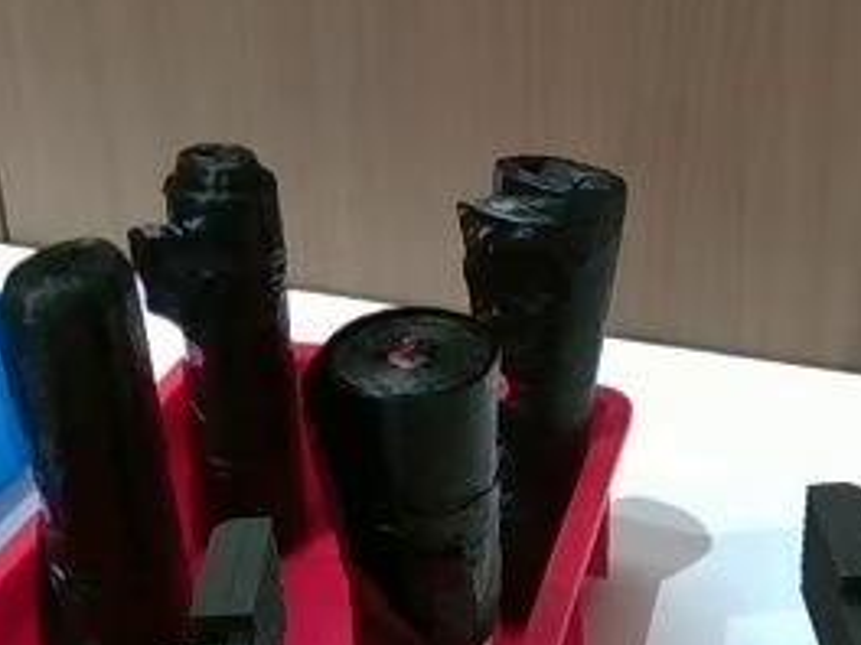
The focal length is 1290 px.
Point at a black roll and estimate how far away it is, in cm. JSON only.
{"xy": [73, 346], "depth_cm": 36.1}
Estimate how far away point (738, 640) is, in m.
0.460
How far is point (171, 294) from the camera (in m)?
0.453
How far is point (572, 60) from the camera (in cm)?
61.9
